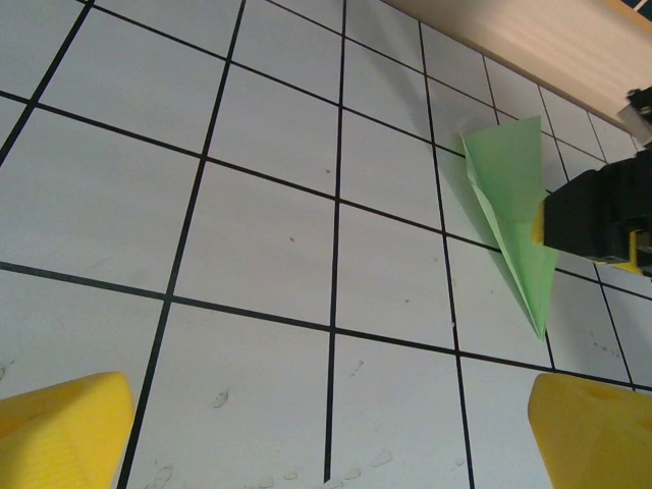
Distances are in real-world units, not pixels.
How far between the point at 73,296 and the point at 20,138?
0.098 m

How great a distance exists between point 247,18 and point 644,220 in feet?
1.097

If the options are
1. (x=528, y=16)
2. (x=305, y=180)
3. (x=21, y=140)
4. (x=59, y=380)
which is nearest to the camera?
(x=59, y=380)

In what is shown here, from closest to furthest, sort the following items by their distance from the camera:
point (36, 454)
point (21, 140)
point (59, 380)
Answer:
1. point (36, 454)
2. point (59, 380)
3. point (21, 140)

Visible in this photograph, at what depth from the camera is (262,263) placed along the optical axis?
25.2 centimetres

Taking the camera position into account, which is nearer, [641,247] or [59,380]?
[59,380]

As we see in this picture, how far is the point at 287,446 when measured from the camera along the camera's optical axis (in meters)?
0.212

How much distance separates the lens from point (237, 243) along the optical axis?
0.251 m

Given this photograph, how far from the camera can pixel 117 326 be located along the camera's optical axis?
7.95 inches

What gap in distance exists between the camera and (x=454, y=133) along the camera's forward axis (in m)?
0.408

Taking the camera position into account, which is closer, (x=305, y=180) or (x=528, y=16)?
(x=305, y=180)

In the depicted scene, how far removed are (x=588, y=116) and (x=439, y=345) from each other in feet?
1.626

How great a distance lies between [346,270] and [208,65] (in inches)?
7.39

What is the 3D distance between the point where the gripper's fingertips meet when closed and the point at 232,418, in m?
0.134

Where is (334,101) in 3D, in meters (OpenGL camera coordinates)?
(0.009, 0.126, -0.349)

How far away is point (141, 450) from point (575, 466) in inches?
6.97

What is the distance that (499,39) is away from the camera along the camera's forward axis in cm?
52.9

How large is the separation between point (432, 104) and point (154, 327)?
0.343 meters

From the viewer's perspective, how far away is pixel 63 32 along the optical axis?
0.263 m

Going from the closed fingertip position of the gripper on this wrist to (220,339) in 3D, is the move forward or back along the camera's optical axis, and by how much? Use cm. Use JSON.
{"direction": "forward", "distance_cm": 12.7}

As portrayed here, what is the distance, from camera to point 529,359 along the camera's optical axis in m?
0.316

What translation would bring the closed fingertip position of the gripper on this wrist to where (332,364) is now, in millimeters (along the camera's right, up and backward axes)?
(4, -37, -149)

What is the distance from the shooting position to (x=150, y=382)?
197 millimetres

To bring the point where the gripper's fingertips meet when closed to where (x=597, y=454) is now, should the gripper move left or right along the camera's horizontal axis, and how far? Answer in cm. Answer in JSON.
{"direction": "right", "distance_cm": 4.9}

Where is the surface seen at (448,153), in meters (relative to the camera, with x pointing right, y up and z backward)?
(0.121, 0.091, -0.389)

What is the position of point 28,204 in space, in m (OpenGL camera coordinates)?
(-0.155, 0.022, -0.208)

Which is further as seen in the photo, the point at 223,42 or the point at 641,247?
the point at 223,42
